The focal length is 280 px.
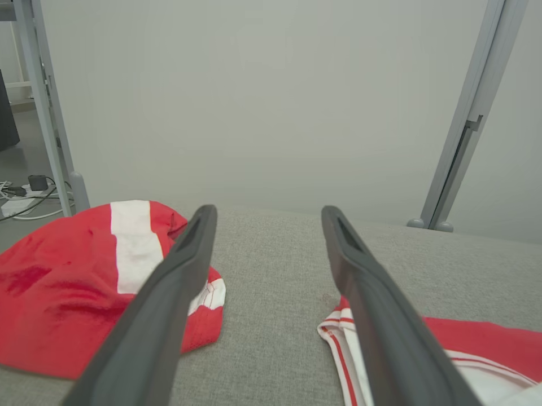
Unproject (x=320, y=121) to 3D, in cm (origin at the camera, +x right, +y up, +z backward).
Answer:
(11.4, 18.8, -62.9)

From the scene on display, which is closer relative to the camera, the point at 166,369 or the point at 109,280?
the point at 166,369

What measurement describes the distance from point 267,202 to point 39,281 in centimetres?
56.2

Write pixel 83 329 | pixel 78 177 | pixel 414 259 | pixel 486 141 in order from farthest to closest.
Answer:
pixel 78 177
pixel 486 141
pixel 414 259
pixel 83 329

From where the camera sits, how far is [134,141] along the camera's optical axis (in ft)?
2.45

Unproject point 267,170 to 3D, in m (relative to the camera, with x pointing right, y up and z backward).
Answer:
(-0.008, 0.084, -0.706)

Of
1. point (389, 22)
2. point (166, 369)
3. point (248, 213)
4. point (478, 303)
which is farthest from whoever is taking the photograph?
point (389, 22)

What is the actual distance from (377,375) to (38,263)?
270 mm

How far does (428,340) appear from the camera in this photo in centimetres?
5.8

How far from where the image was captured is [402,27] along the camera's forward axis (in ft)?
1.71

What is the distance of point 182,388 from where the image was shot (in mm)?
185

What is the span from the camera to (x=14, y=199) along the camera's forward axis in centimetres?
111.7

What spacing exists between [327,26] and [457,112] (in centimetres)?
32.9

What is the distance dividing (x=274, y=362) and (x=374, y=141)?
548 mm

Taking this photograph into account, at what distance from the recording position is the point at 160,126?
0.71 metres

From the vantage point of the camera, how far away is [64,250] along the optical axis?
0.785 ft

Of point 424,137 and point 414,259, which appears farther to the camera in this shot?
point 424,137

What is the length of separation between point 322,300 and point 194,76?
0.59 meters

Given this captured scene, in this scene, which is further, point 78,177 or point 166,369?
point 78,177

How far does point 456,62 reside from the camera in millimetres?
526

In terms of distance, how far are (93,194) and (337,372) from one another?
0.91 metres

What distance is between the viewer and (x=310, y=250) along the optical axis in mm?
330

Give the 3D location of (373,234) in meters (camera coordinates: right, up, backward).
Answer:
(0.142, -0.044, -0.379)
